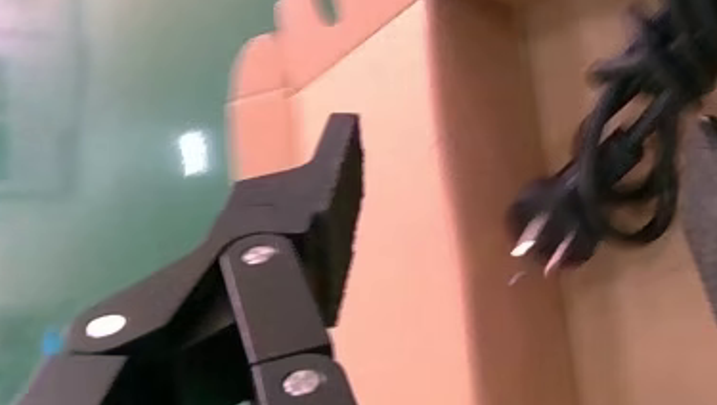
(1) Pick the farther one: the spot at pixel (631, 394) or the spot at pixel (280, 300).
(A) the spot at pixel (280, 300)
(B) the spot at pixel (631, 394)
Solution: B
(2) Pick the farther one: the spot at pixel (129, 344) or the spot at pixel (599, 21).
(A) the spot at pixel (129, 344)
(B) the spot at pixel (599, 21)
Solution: B
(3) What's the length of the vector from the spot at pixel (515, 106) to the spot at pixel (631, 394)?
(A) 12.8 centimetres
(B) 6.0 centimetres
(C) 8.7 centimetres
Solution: A
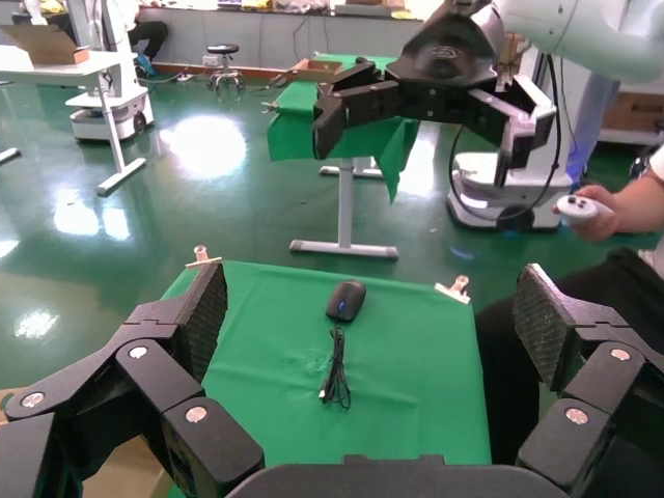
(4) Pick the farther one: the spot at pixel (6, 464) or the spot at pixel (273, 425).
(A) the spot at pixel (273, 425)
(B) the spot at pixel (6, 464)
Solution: A
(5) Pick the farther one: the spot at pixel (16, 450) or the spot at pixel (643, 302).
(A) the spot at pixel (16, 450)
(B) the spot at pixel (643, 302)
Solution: B
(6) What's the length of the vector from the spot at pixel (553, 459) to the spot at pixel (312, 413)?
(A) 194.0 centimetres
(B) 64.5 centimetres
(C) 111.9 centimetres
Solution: B
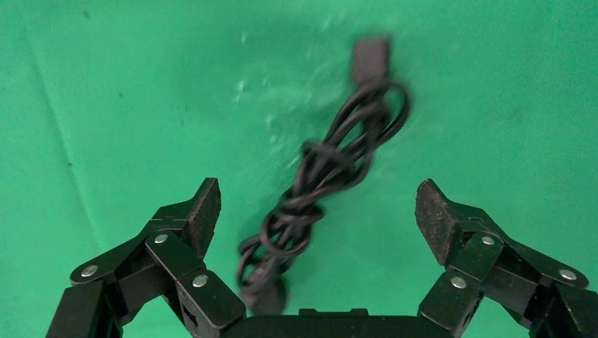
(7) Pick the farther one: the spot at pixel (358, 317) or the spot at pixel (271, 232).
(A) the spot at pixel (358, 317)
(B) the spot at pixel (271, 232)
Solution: B
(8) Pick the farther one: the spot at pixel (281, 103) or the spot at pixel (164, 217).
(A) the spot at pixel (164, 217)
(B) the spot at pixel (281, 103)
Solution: B
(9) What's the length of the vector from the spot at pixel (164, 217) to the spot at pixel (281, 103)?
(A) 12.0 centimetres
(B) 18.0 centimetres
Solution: A
